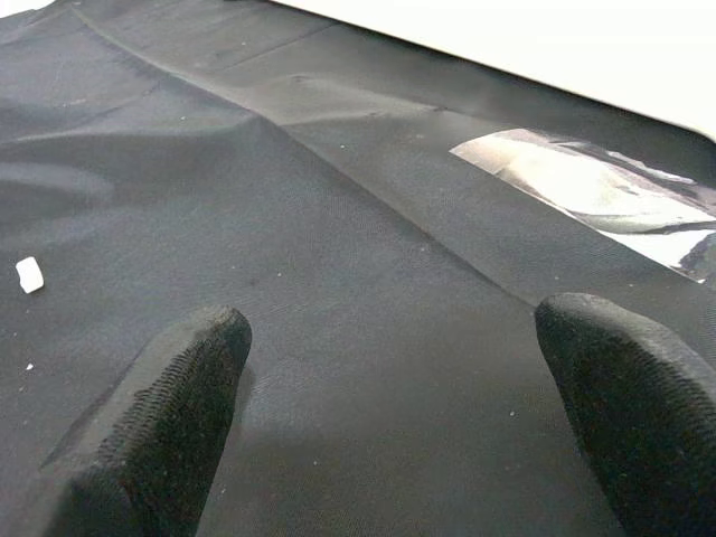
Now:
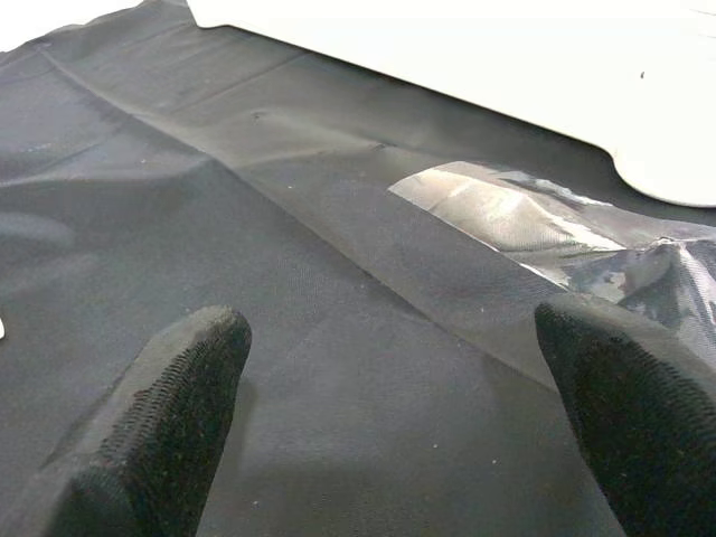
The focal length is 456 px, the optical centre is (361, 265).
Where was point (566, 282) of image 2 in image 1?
[647, 249]
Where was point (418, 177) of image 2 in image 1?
[482, 141]
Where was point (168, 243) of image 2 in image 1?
[210, 199]
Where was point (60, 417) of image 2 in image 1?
[98, 368]
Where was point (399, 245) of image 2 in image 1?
[460, 207]
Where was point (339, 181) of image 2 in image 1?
[391, 143]
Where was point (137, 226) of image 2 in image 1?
[178, 182]
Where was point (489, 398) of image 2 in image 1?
hidden
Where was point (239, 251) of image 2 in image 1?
[286, 208]
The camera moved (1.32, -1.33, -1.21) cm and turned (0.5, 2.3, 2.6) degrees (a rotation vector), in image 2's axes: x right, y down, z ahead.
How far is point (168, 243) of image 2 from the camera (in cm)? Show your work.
In image 1: (210, 199)
Lens distortion: small
Corrected for the turn = (210, 199) rotated by (-0.5, -2.3, -2.6) degrees = (187, 210)
Parallax in y = 210 − 243 = -33 px
Pixels from centre = 210 − 265 = -55 px
Depth = (focal length × move down − pixels from centre × move ahead) ÷ parallax = (456 × (-1.33) − (-55) × (-1.21)) ÷ (-33) = (-606.48 − 66.55) ÷ (-33) = -673.03 ÷ (-33) = 20.4 cm
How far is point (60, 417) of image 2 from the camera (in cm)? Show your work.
In image 1: (98, 368)
Lens distortion: small
Corrected for the turn = (98, 368) rotated by (-0.5, -2.3, -2.6) degrees = (78, 387)
Parallax in y = 387 − 417 = -30 px
Pixels from centre = 387 − 265 = 122 px
Depth = (focal length × move down − pixels from centre × move ahead) ÷ parallax = (456 × (-1.33) − 122 × (-1.21)) ÷ (-30) = (-606.48 − (-147.62)) ÷ (-30) = -458.86 ÷ (-30) = 15.3 cm
